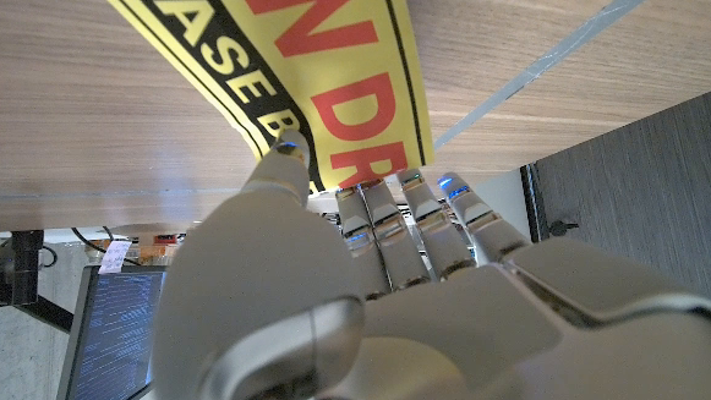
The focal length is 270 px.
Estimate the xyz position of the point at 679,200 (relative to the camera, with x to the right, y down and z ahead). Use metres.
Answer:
(1.410, 0.002, 1.157)

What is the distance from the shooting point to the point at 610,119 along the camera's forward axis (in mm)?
304

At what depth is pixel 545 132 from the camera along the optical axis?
1.069ft

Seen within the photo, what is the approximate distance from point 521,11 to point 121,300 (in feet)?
3.191

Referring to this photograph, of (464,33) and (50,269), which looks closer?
(464,33)

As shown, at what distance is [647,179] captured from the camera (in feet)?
4.149

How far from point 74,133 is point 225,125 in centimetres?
12.0

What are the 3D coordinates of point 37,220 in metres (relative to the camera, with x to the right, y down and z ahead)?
(-0.573, 0.036, 0.498)

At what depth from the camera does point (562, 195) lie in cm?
168.4

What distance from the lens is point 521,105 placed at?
25.4 cm

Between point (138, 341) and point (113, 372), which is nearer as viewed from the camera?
point (113, 372)

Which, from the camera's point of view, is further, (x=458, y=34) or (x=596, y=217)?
(x=596, y=217)

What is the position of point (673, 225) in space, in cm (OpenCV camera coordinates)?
(141.5, 10.7, 117.8)

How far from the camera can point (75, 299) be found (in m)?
1.367

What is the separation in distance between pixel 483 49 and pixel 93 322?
903 mm

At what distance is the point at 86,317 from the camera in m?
0.611

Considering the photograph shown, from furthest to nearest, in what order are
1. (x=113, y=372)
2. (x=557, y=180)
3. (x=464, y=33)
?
(x=557, y=180) > (x=113, y=372) > (x=464, y=33)

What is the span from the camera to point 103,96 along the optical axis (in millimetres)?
187

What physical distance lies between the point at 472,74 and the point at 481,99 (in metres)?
0.042

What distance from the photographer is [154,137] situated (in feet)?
0.807

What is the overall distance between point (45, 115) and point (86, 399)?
75.5cm

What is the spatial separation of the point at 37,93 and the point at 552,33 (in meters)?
0.323

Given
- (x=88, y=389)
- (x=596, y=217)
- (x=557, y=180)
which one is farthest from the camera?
(x=557, y=180)
